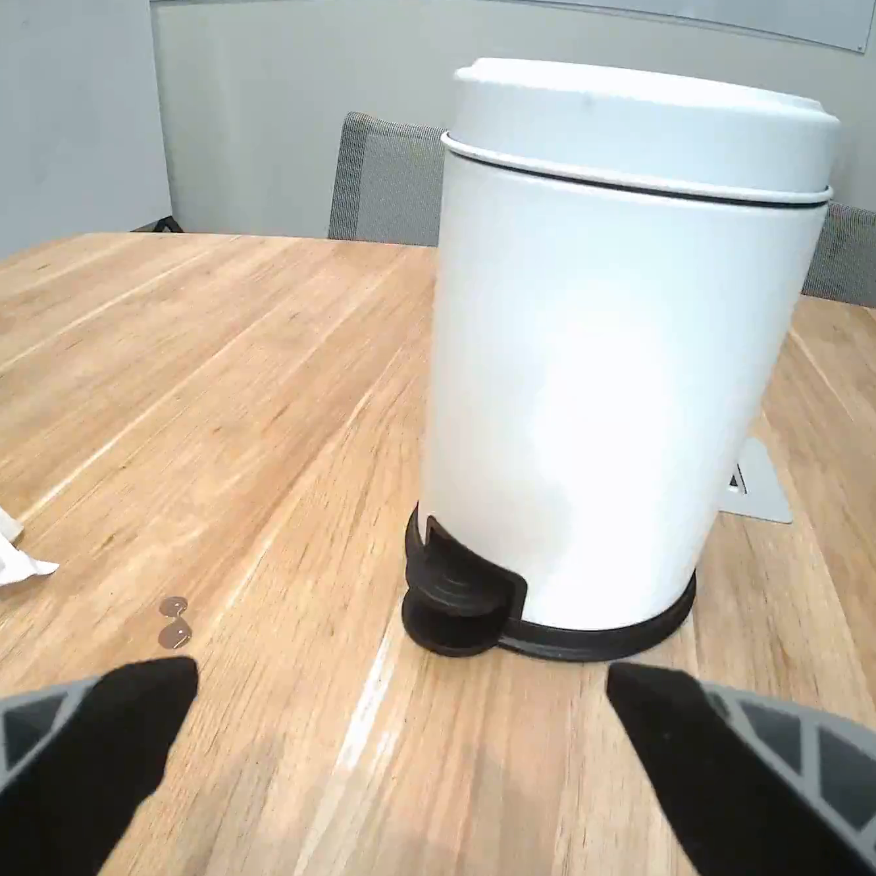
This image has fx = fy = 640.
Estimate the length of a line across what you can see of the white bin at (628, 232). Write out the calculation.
Physical span ~ 14.6 cm
Edges: (432, 351), (765, 383)
Span in pixels = sqrt((765 - 432)**2 + (383 - 351)**2) = 335 px
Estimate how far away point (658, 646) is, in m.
0.347
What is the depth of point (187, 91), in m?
2.612
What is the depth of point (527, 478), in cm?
28.8
